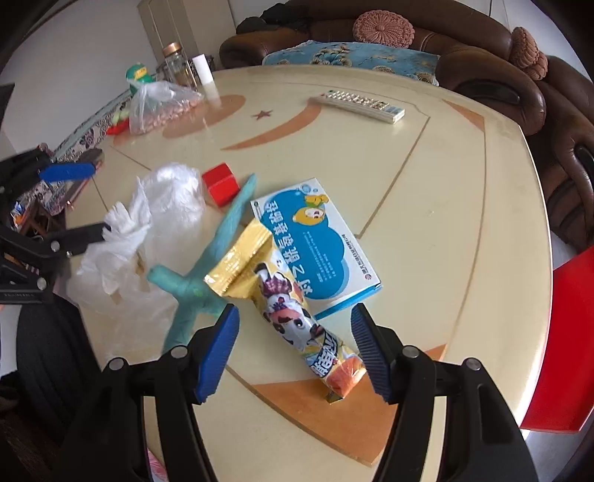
Input: If you measured from the camera, how much farther would point (x=286, y=79) be than point (x=297, y=104)?
(A) 0.24 m
(B) 0.05 m
(C) 0.11 m
Output: C
Input: How far is the yellow snack wrapper at (x=282, y=297) from point (x=286, y=79)?
(A) 0.88 m
(B) 0.36 m
(C) 0.56 m
Output: C
Input: The blue medicine box at (x=316, y=241) or the yellow snack wrapper at (x=282, y=297), which one's closer?
(A) the yellow snack wrapper
(B) the blue medicine box
Output: A
Input: Could you estimate how far point (x=208, y=66) is from the camera?
(A) 0.14 m
(B) 0.28 m
(C) 0.57 m
Output: C
Input: I'm trying to figure out if point (x=331, y=394) or point (x=314, y=201) is closer to the camera. Which?
(A) point (x=331, y=394)
(B) point (x=314, y=201)
Output: A
Input: Point (x=230, y=118) — depth?
(A) 0.24 m
(B) 0.35 m
Output: B
Input: Point (x=466, y=314) — depth?
(A) 0.08 m
(B) 0.13 m
(C) 0.03 m
(D) 0.04 m
Output: B
